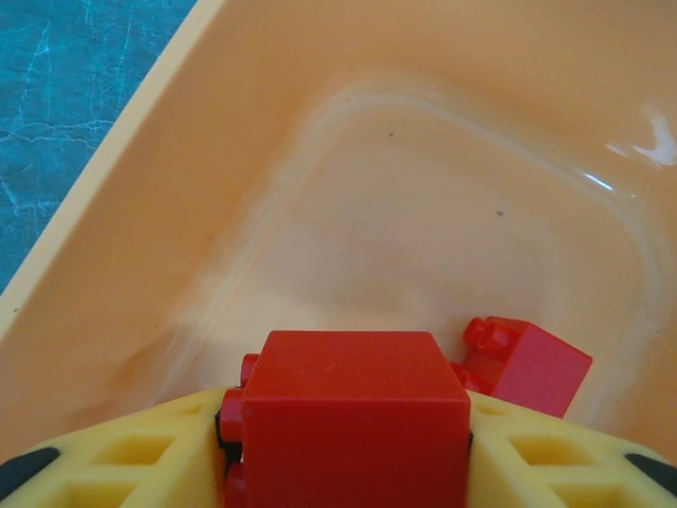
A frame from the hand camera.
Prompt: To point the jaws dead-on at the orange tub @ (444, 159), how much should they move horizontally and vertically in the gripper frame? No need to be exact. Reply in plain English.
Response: The in-plane displacement from the gripper axis to the orange tub @ (444, 159) amounts to 4 centimetres right and 4 centimetres up.

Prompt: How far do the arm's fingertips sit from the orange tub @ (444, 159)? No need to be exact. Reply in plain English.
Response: Measured at the fingertips, my distance to the orange tub is 9 centimetres.

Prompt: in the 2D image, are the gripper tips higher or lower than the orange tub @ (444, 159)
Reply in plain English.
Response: In the 2D image, the gripper tips appear lower than the orange tub @ (444, 159).

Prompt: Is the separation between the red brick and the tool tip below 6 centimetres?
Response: yes

